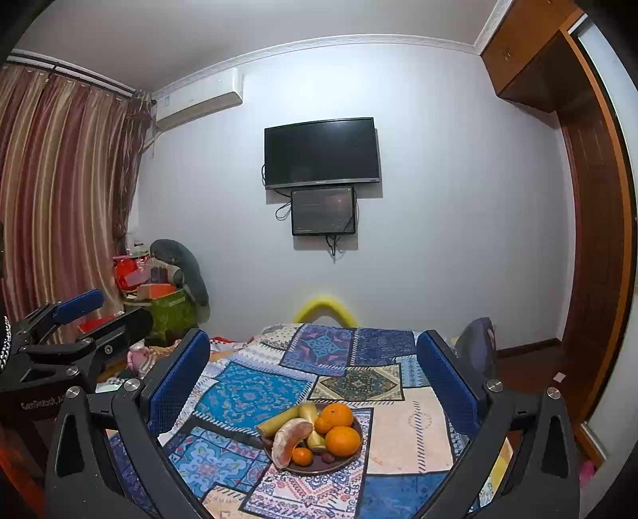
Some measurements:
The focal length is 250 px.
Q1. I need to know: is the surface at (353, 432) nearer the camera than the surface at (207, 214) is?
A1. yes

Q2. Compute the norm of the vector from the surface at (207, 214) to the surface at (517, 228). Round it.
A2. 2.3 m

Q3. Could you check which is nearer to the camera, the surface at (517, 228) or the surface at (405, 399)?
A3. the surface at (405, 399)

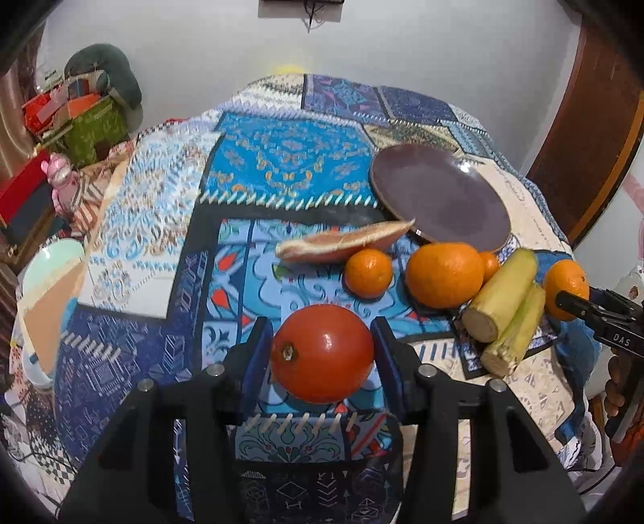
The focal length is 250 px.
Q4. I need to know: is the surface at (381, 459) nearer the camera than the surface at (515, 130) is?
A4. yes

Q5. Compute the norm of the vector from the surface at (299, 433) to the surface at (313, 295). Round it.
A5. 0.1 m

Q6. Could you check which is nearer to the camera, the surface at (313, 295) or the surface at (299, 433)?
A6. the surface at (299, 433)

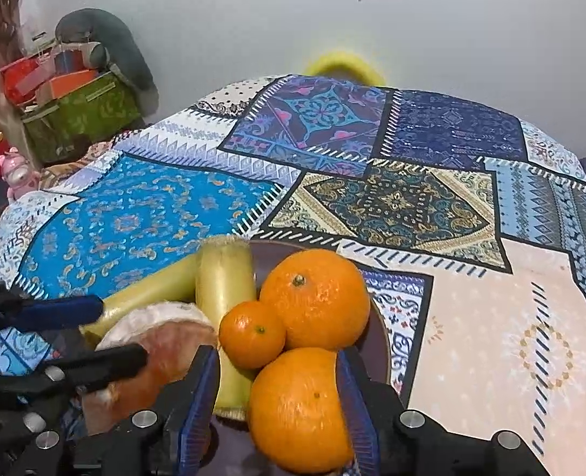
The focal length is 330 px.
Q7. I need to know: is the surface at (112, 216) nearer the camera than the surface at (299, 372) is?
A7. no

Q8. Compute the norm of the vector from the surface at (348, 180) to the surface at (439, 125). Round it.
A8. 0.2 m

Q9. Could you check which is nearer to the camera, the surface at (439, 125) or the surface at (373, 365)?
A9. the surface at (373, 365)

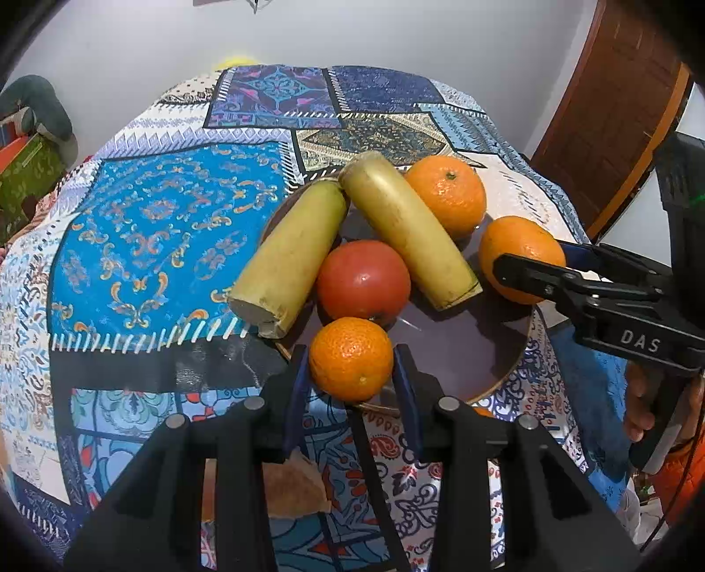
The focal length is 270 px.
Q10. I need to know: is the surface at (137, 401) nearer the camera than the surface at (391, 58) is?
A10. yes

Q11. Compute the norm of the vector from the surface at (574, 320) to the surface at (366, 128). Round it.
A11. 0.4 m

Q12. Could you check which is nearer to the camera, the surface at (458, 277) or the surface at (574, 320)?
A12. the surface at (574, 320)

